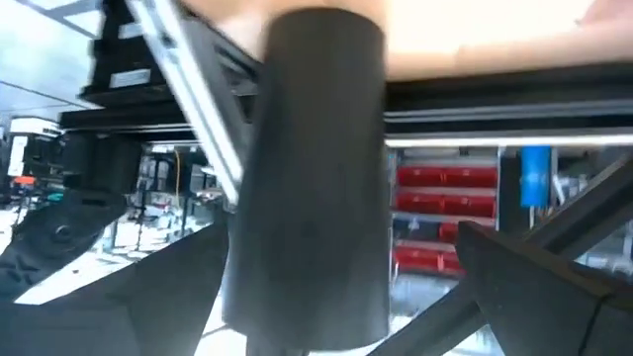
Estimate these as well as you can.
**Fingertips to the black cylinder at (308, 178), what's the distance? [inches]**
approx. 1.1 in

